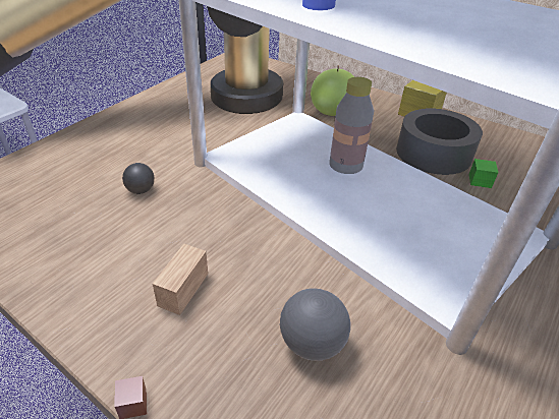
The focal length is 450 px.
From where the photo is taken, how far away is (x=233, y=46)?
735 millimetres

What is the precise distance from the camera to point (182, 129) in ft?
2.419

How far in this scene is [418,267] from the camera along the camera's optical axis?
505 mm

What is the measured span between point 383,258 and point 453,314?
9.1 centimetres

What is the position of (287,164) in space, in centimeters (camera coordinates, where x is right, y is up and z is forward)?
(1.1, 6.6, 64.7)

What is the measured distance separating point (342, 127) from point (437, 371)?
311 mm

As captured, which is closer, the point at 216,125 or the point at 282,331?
the point at 282,331

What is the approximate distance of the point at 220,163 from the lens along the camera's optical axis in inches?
25.30

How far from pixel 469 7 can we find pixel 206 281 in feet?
1.274

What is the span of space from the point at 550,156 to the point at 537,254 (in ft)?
0.942

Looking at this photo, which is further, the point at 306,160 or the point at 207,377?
the point at 306,160

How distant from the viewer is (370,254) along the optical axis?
20.34 inches

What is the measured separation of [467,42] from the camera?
1.247 ft

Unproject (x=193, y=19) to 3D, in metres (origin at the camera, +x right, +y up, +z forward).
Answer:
(-0.102, 0.227, 0.522)

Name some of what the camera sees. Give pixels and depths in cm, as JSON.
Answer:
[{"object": "block", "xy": [180, 279], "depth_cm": 44.6}]

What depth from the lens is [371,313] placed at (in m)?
0.472

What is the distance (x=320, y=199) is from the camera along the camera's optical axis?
0.588 m
